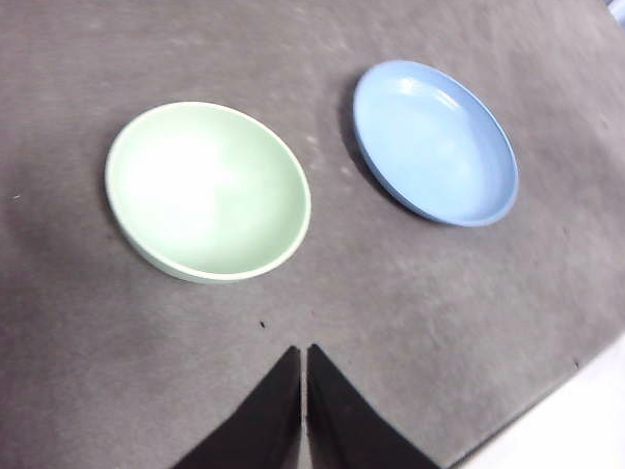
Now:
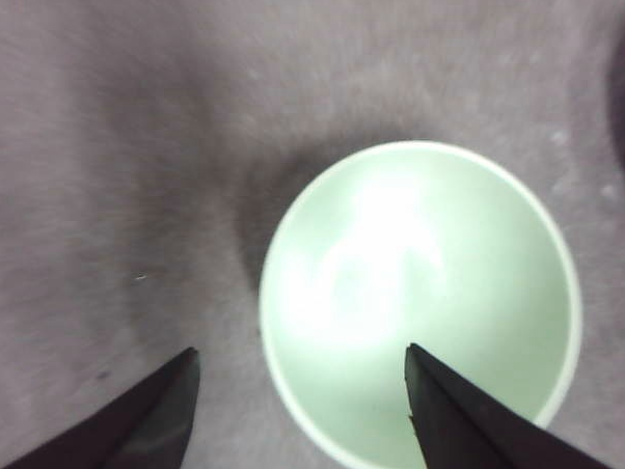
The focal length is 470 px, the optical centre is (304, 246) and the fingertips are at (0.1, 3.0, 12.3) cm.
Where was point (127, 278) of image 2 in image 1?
[6, 196]
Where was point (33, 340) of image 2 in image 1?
out of view
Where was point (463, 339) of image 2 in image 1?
[252, 231]
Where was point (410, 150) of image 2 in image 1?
[211, 109]
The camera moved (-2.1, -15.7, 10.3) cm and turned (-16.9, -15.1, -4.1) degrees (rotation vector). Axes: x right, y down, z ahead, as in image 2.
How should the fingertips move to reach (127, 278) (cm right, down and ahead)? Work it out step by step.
Match in image 1: (6, 196)
Lens distortion: small
Corrected for the turn = (6, 196) rotated by (16.9, 15.1, 4.1) degrees = (151, 45)
Parallax in y = 45 - 278 = -233 px
Pixels from centre = 45 - 246 = -201 px
Depth = (focal length · move down - pixels from centre · move ahead) / parallax = (470 · (-15.7) - (-201) · 10.3) / (-233) = (-7379 - (-2070.3)) / (-233) = -5308.7 / (-233) = 22.8 cm
Right of the camera = (x - centre x) · depth / focal length = (127 - 304) · 22.8 / 470 = -8.6 cm
Down from the camera = (y - centre y) · depth / focal length = (278 - 246) · 22.8 / 470 = 1.6 cm
Offset = (right, down, depth) - fingertips = (-8.6, 1.6, 22.8) - (0.1, 3.0, 12.3) = (-8.7, -1.4, 10.5) cm
Would closing now pinch that exact spot? no
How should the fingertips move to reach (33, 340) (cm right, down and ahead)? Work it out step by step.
Match in image 1: out of view, so can't triangulate
Estimated depth ≈ 21.9 cm
Right of the camera = (x - centre x) · depth / focal length = (33 - 304) · 21.9 / 470 = -12.6 cm
Down from the camera = (y - centre y) · depth / focal length = (340 - 246) · 21.9 / 470 = 4.4 cm
Offset = (right, down, depth) - fingertips = (-12.6, 4.4, 21.9) - (0.1, 3.0, 12.3) = (-12.7, 1.4, 9.6) cm
Would closing now pinch that exact spot? no
